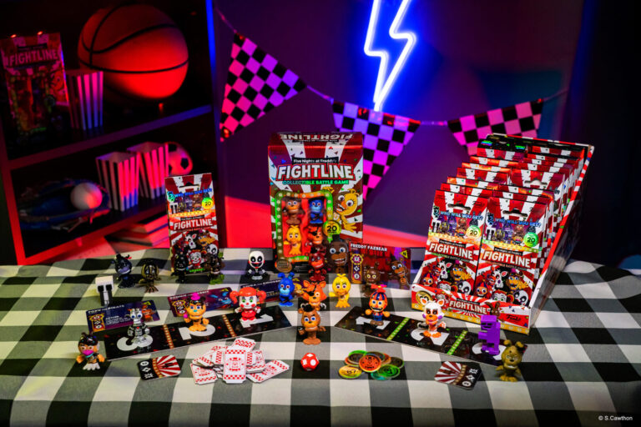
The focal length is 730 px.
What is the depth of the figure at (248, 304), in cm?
95.9
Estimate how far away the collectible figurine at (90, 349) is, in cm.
96.8
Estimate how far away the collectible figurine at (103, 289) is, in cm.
100.7
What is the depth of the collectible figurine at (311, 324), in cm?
102.5
